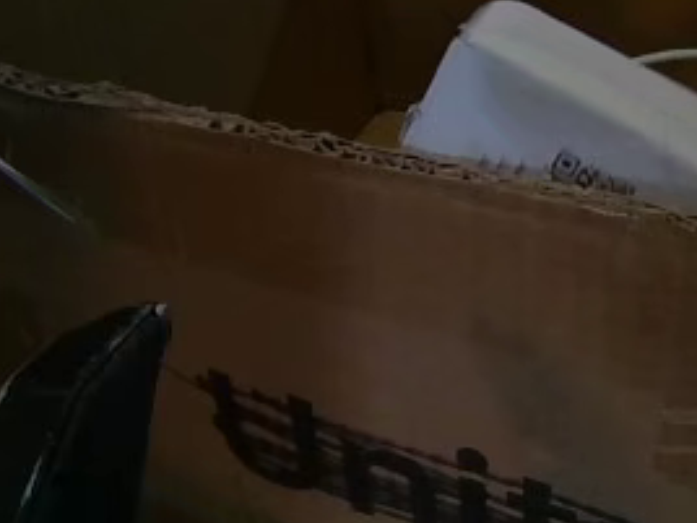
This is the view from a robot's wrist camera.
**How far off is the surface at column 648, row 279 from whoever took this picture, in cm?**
About 16.0 centimetres from the camera.

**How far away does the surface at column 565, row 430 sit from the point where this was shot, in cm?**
It's about 20.8 centimetres away.

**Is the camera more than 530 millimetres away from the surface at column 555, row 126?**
no

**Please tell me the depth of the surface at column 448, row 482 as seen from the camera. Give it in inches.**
The depth is 9.4 inches.

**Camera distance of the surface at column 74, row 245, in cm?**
Approximately 23.5 centimetres.

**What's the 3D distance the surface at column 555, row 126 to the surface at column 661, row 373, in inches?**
Best guess: 8.5 inches.

